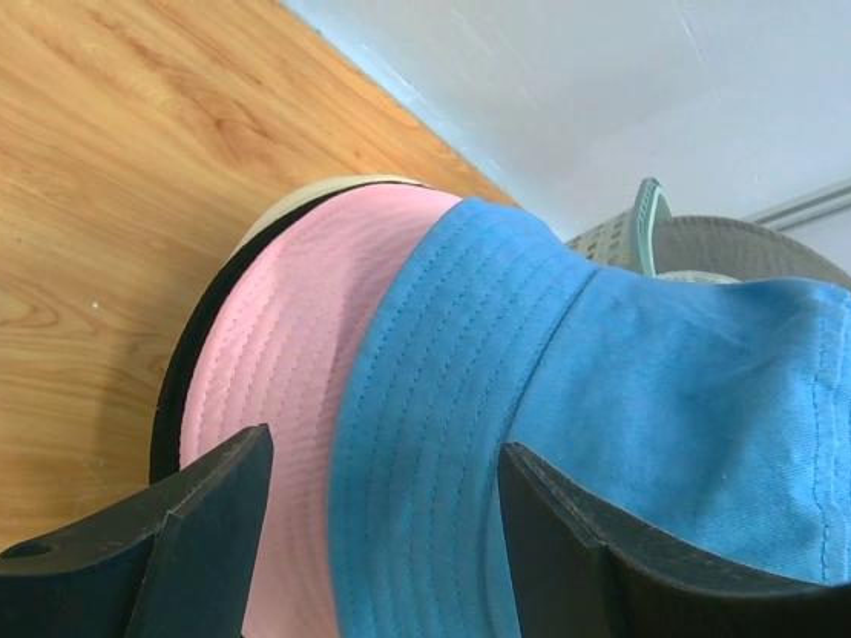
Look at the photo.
If the blue hat seen at (703, 405) rolls and bumps the pink hat seen at (282, 341), does the pink hat seen at (282, 341) get pushed right or left as the camera sees it?
Left.
In a left-right flipped copy of this picture, which side would the blue hat seen at (703, 405) be on relative to the pink hat seen at (282, 341), left or right?
Left.
